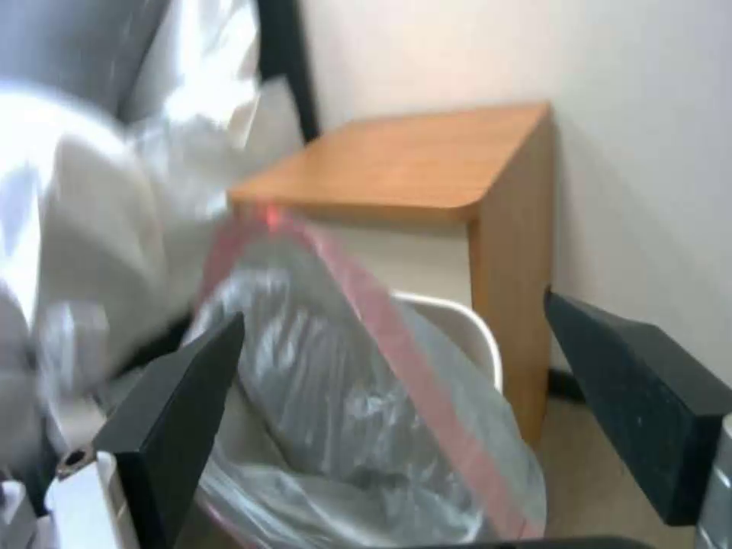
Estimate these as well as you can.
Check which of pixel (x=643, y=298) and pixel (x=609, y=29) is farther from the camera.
pixel (x=643, y=298)
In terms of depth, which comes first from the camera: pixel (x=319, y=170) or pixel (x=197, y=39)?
pixel (x=319, y=170)
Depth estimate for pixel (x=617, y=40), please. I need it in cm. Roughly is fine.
51 centimetres
